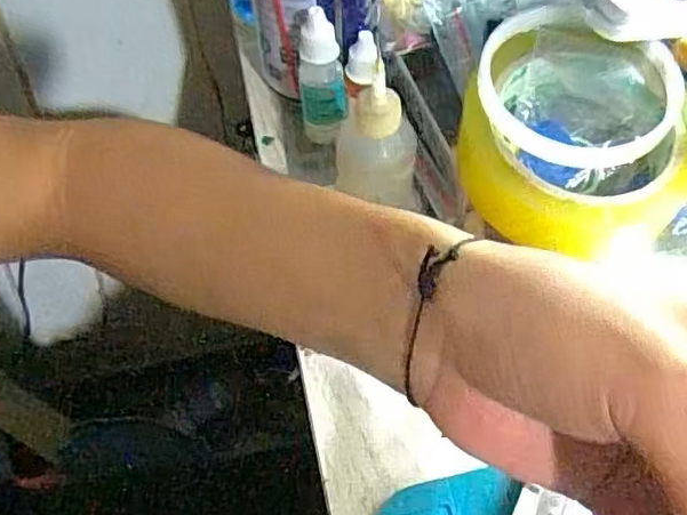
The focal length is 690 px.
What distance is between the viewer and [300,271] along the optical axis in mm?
273

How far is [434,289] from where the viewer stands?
0.20 m

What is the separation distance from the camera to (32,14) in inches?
23.97

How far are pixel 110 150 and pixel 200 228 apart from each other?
0.217 feet

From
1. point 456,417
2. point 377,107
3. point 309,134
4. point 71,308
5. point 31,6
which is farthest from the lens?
point 71,308

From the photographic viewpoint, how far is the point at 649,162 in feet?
0.98

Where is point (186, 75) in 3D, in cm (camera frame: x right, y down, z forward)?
(-15.8, -18.4, 70.4)

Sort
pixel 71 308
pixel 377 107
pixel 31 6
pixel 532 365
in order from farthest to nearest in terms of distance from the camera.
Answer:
pixel 71 308 → pixel 31 6 → pixel 377 107 → pixel 532 365

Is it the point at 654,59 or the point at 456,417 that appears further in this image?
the point at 654,59

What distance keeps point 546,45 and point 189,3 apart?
403 millimetres

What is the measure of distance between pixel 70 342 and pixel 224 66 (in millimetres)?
515

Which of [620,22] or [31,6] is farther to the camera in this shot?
[31,6]

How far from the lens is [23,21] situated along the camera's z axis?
0.61m

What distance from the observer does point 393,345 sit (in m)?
0.23

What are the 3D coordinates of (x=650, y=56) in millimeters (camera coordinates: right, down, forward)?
(135, -88, 294)

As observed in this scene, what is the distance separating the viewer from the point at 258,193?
0.30 metres

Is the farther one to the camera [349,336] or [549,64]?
[549,64]

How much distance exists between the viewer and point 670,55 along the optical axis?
0.29 m

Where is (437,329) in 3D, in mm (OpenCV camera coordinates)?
(29, 22, 208)

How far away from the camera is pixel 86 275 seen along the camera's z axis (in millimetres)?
968

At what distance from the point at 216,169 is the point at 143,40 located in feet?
1.28

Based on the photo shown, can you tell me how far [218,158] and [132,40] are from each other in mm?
384

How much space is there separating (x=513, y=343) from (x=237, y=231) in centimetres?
14.9
